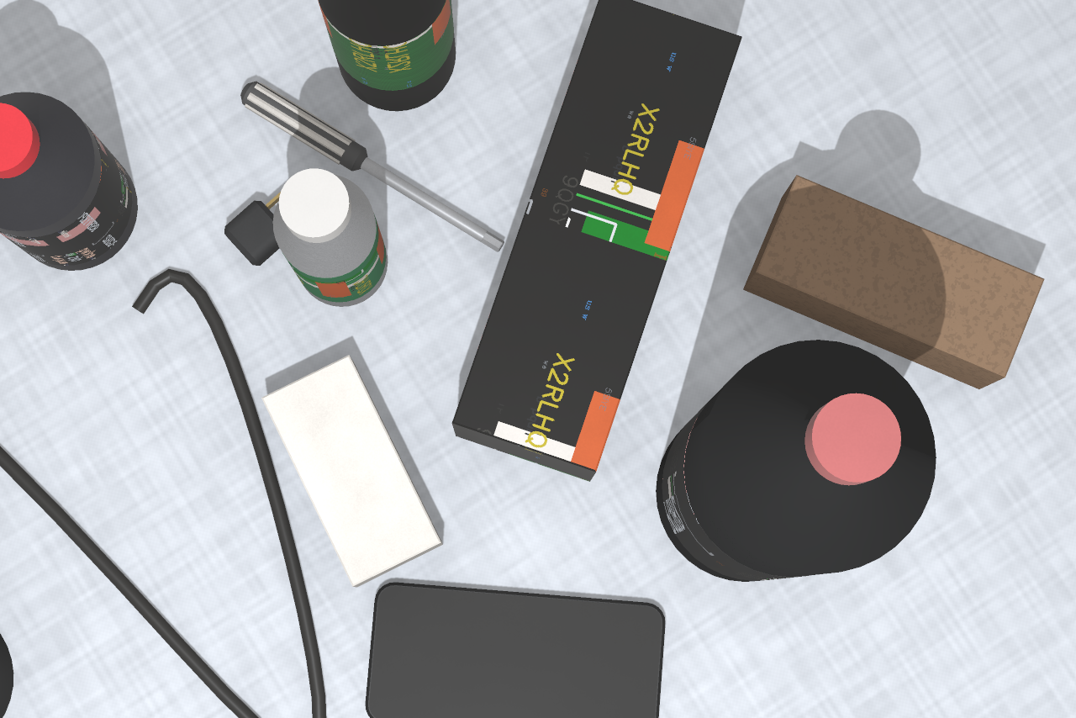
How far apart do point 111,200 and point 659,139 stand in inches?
10.20

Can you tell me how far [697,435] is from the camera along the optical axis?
765 millimetres

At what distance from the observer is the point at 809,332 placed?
38.26 inches

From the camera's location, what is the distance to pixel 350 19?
843mm

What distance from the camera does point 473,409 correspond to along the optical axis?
2.933 ft

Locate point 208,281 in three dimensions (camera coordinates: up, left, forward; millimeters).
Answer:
(39, 165, 970)

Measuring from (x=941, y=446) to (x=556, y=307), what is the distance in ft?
0.698

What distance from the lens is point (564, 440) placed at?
89.3 cm

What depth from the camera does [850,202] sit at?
3.039 ft

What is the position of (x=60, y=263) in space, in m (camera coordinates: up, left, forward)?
(0.047, 0.233, 0.949)

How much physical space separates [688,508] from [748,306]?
185 mm

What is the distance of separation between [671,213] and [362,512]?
20.4cm

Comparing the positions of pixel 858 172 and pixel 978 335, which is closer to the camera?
pixel 978 335

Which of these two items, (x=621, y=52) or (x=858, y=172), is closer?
(x=621, y=52)

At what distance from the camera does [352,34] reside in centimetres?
86.0

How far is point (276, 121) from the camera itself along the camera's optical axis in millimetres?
970
